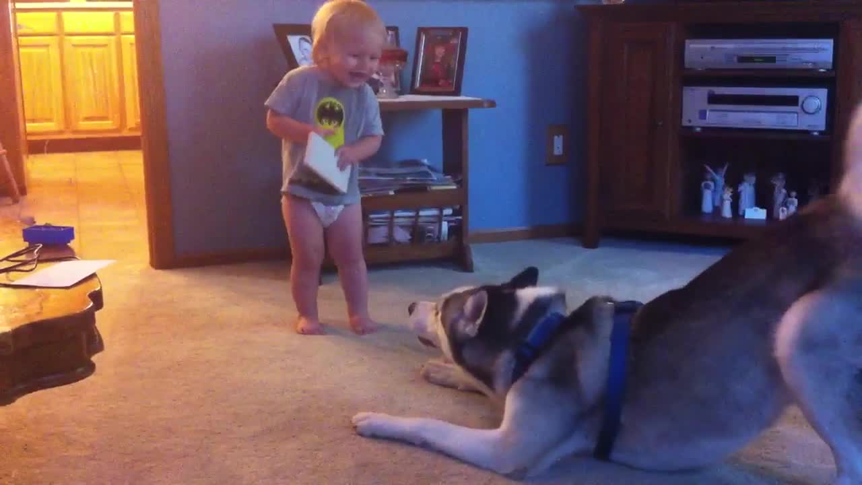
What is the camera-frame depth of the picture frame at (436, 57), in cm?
334.0
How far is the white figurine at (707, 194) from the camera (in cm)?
358.8
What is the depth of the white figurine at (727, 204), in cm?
351.4
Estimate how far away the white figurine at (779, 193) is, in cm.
350.2
